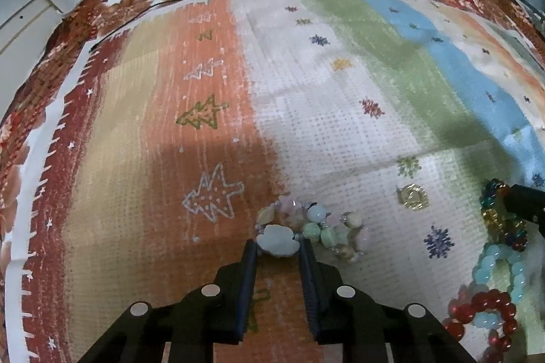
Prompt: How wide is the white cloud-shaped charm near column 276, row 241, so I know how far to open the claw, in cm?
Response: 2.1 cm, roughly.

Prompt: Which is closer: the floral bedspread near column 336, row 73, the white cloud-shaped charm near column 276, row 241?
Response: The white cloud-shaped charm is closer to the camera.

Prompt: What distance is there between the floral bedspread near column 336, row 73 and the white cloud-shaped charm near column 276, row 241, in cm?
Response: Approximately 16.0 cm.

